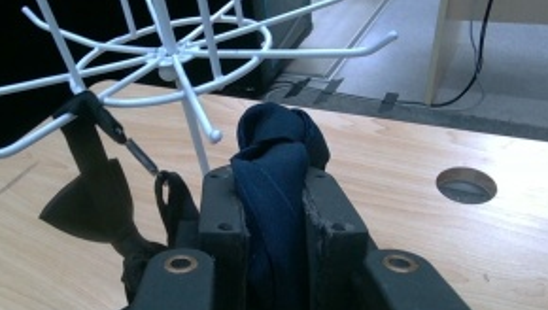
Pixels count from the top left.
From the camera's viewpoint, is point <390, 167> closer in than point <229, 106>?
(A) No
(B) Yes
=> B
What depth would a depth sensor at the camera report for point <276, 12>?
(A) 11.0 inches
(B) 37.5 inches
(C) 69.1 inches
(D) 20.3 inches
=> C
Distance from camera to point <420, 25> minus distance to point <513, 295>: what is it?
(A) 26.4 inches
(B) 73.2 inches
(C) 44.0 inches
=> B
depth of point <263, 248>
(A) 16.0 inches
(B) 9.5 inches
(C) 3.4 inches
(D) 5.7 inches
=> C
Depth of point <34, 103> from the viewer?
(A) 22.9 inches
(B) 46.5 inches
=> B
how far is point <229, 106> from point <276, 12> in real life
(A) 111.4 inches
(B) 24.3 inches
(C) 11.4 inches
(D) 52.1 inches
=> D
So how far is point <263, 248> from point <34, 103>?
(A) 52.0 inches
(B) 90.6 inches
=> A
